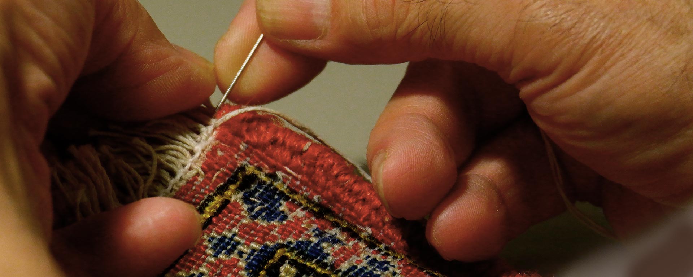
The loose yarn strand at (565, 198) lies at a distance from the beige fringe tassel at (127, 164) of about 0.082 meters.
